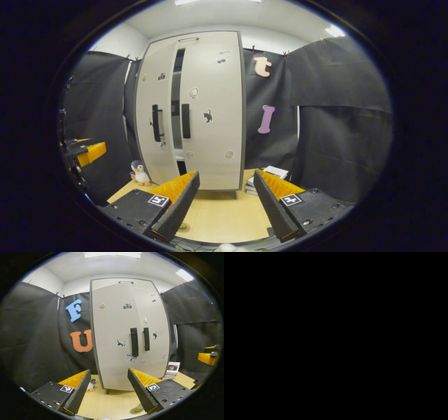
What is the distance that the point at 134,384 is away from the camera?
0.307 feet

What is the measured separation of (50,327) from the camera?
67.5cm

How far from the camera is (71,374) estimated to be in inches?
33.80

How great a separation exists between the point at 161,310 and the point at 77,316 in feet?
3.128

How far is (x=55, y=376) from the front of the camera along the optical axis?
22.46 inches

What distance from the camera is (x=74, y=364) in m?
0.920

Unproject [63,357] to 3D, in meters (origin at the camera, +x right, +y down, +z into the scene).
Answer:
(-0.650, 0.337, 0.810)

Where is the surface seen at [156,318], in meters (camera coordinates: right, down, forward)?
(0.245, -0.113, 0.348)

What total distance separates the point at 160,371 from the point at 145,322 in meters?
0.355

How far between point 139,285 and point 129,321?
32.4cm

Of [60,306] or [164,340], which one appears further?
[60,306]

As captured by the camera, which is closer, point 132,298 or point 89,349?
point 132,298

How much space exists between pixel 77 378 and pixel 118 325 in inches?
12.17

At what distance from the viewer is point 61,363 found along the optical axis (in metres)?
0.739

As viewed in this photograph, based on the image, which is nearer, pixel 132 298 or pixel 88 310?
pixel 132 298

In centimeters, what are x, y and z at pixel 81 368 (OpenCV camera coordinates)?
(-43.9, 54.2, 93.2)

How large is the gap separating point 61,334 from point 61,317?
281 millimetres

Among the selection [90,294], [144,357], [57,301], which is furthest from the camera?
[57,301]

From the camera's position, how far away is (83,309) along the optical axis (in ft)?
2.985

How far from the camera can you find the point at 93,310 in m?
0.389

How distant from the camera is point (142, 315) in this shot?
0.345 m

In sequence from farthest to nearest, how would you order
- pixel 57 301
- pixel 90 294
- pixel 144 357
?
1. pixel 57 301
2. pixel 90 294
3. pixel 144 357

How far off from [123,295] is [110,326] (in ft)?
0.734
